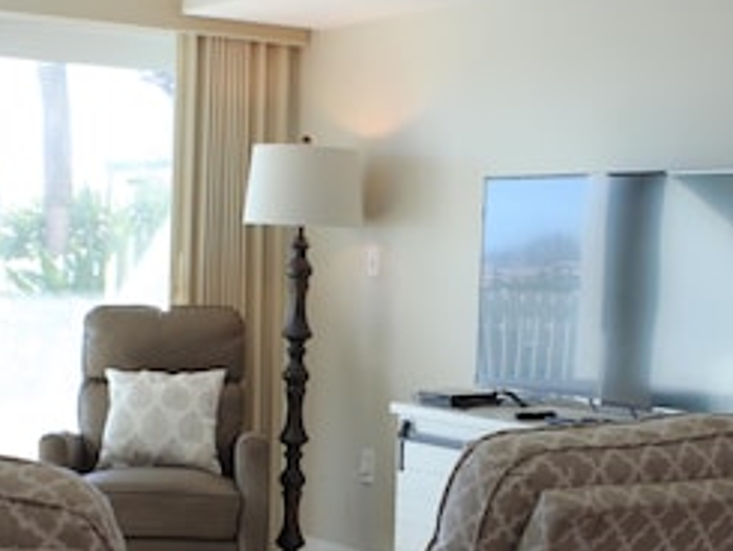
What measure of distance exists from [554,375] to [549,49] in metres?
1.08

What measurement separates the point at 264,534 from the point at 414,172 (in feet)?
4.65

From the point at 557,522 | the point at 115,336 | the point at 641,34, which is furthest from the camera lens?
the point at 115,336

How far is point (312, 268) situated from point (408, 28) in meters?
1.00

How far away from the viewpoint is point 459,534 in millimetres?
2453

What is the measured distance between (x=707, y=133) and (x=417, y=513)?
140 centimetres

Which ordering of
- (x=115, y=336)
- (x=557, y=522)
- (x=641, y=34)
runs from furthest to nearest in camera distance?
(x=115, y=336) > (x=641, y=34) > (x=557, y=522)

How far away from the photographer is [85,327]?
5.96 metres

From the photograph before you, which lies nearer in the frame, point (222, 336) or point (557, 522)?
point (557, 522)

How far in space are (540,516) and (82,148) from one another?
4.36 m

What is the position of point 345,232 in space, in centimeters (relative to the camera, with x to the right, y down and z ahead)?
(-8, -16, 628)

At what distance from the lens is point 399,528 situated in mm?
5081

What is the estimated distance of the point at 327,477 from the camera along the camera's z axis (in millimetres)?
6342

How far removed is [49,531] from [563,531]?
30.7 inches

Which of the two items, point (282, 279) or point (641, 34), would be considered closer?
point (641, 34)

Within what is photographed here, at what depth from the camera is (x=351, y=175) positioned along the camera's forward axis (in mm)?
5843

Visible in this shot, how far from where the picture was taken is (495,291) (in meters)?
5.25

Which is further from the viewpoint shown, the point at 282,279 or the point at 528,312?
the point at 282,279

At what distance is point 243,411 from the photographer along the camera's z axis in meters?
5.83

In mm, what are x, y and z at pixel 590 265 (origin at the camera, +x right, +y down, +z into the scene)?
(646, -29, 4842)

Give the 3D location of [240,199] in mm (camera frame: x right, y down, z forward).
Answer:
(-484, -292, 6482)

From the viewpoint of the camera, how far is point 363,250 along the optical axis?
6.20 meters

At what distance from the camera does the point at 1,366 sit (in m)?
6.26
